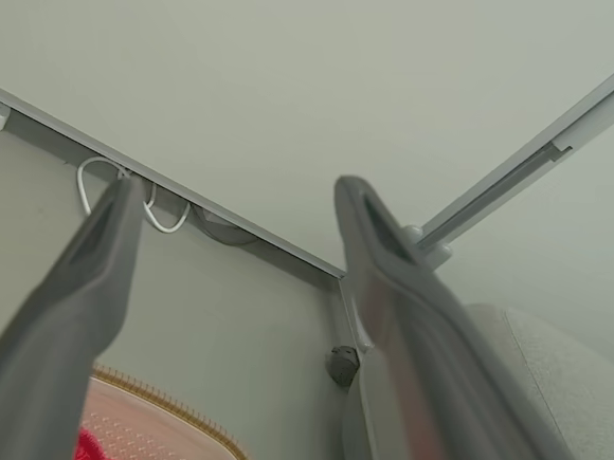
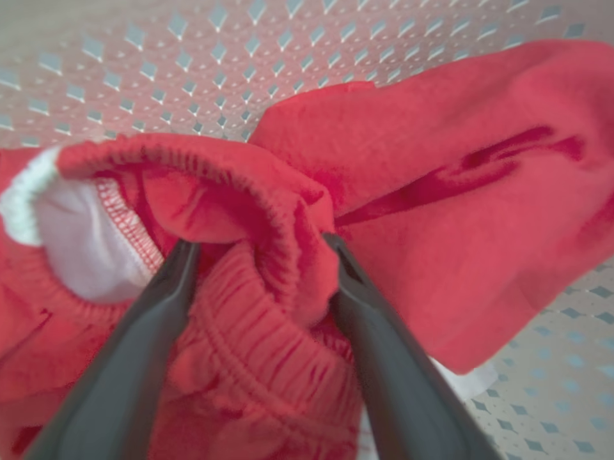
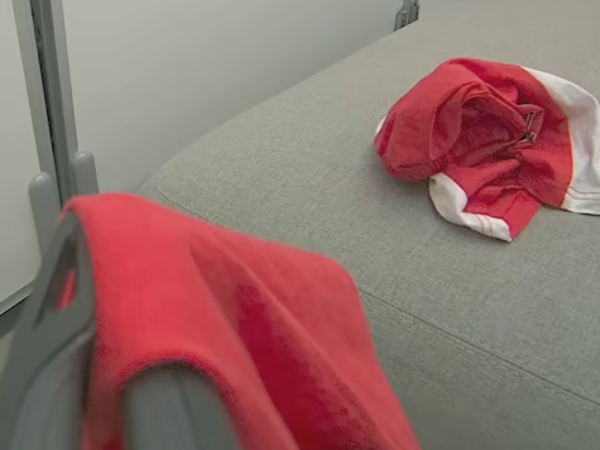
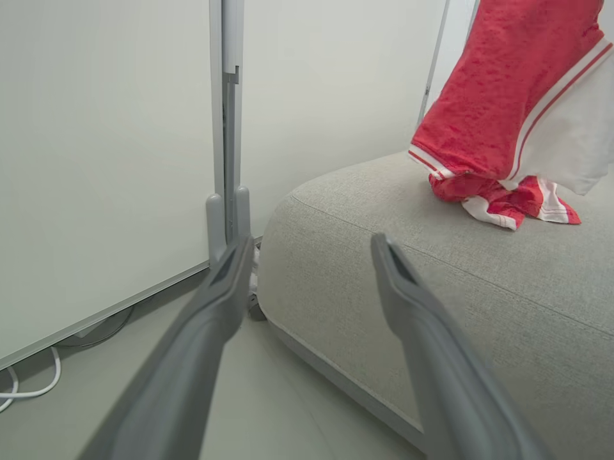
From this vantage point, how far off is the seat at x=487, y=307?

306 mm, roughly.

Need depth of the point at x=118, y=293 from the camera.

That's 602 mm.

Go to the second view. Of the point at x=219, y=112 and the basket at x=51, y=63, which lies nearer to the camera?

The basket at x=51, y=63 is nearer the lens.

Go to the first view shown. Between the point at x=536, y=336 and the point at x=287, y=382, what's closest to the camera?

The closer one is the point at x=536, y=336.

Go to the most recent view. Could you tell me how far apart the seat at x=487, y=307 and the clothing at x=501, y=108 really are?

Best guess: 222 mm.

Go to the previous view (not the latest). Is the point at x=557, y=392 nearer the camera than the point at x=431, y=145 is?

Yes

